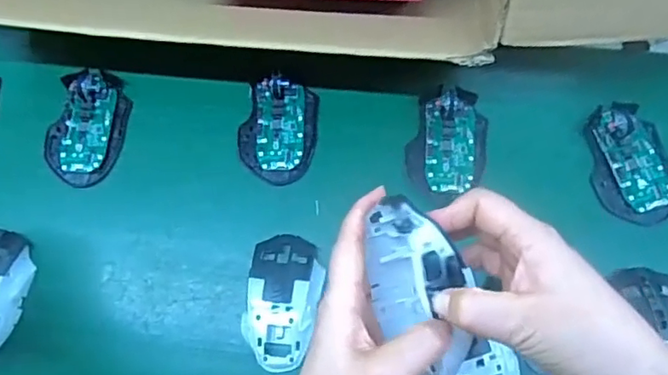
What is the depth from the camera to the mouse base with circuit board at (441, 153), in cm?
54.8
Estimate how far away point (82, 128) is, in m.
0.56
